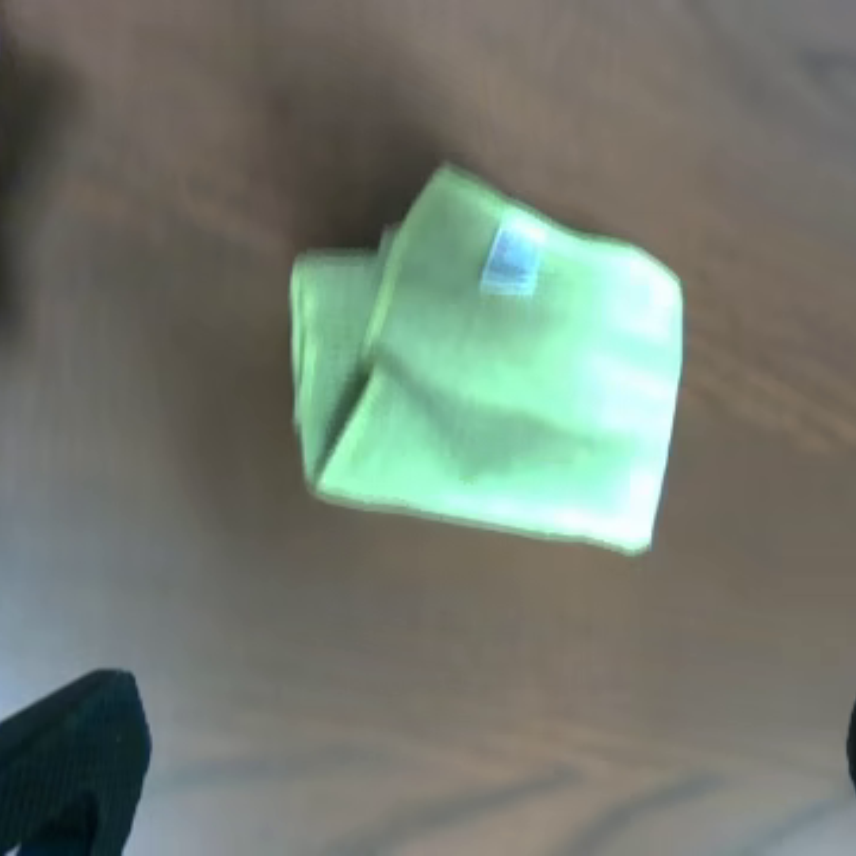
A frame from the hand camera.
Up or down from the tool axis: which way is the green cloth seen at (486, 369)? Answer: Down.
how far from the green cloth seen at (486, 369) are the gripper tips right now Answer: Approximately 20.9 centimeters.
